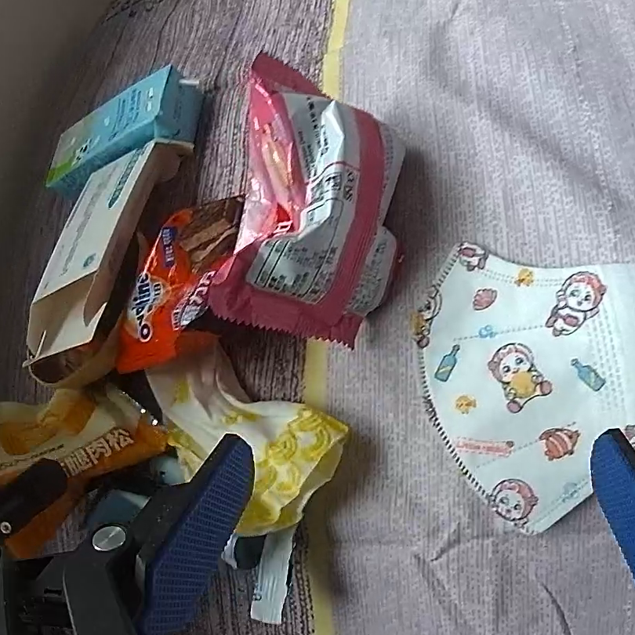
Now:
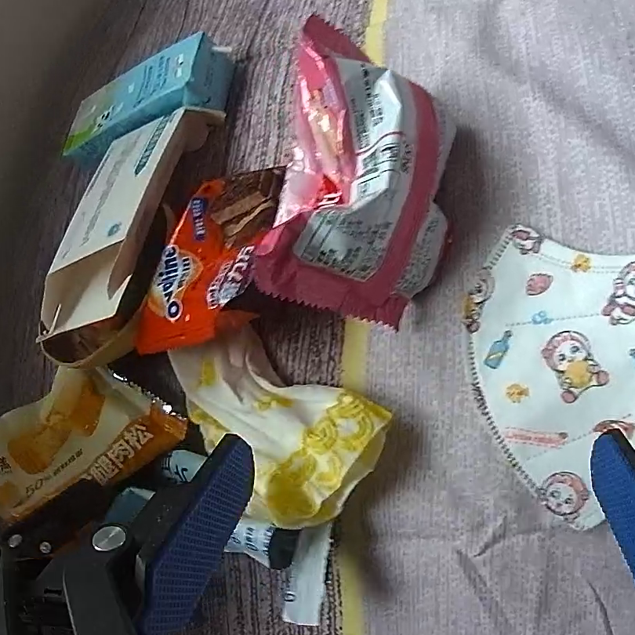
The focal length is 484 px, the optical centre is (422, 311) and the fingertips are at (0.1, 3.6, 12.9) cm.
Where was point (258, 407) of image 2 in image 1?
[226, 422]
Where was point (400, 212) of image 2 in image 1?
[346, 237]
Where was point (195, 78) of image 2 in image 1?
[164, 112]
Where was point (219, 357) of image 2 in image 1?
[191, 375]
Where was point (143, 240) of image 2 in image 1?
[117, 268]
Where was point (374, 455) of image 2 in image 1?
[331, 466]
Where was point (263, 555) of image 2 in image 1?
[233, 561]
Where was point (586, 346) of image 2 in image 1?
[530, 357]
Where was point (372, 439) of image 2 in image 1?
[329, 450]
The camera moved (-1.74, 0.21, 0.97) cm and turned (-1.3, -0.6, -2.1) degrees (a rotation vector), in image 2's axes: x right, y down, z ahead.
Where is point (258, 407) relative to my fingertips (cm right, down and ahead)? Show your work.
Same point in image 1: (226, 422)
Lens distortion: too large to triangulate
Depth by eye ~ 17.6 cm
Right of the camera ~ -6.3 cm
Down from the camera ~ 3.7 cm
Offset = (right, down, depth) - fingertips = (-6.3, 3.7, 17.6) - (0.1, 3.6, 12.9) = (-6.4, 0.1, 4.7) cm
If I closed now, would that point be between the fingertips? no
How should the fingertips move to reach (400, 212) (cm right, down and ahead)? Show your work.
Same point in image 1: (346, 237)
Lens distortion: small
Without the rotation = (346, 237) rotated by (1.3, 0.6, 2.1) degrees = (354, 223)
Shift in x = 354 - 400 = -46 px
Pixels from centre = 354 - 422 = -68 px
Depth = (focal length * move right - pixels from centre * move ahead) / shift = (484 * (-1.74) - (-68) * 0.97) / (-46) = (-842.16 - (-65.96)) / (-46) = -776.2 / (-46) = 16.9 cm
Right of the camera = (x - centre x) * depth / focal length = (400 - 422) * 16.9 / 484 = -0.8 cm
Down from the camera = (y - centre y) * depth / focal length = (212 - 311) * 16.9 / 484 = -3.5 cm
Offset = (right, down, depth) - fingertips = (-0.8, -3.5, 16.9) - (0.1, 3.6, 12.9) = (-0.9, -7.1, 4.0) cm
If I closed now, would that point be between the fingertips? no
